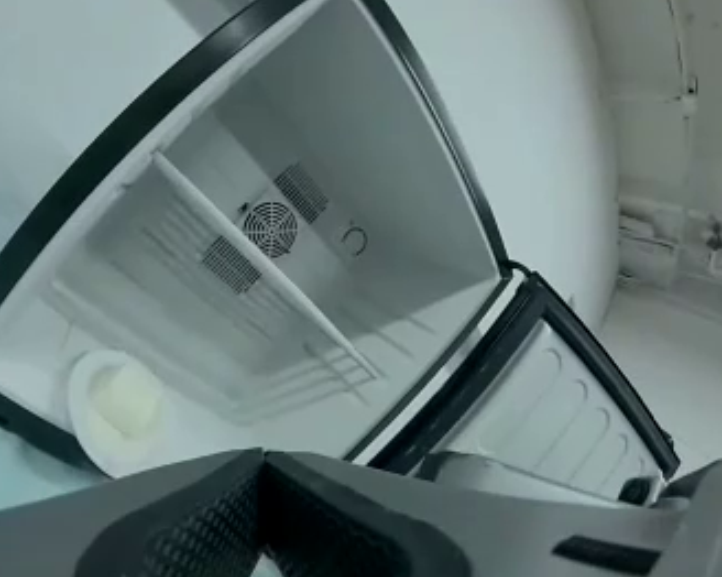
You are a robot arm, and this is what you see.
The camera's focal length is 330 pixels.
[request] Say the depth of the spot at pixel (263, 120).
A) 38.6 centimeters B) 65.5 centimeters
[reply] A
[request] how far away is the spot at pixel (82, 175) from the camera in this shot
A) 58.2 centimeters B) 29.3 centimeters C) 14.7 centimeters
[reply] C
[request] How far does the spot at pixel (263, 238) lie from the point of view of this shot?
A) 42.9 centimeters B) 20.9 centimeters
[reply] A
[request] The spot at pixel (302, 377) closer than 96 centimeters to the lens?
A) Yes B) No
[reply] A
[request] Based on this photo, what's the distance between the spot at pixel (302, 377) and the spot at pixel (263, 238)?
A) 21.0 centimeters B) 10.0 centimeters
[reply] A
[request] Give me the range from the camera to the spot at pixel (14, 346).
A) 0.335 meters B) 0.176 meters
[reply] B
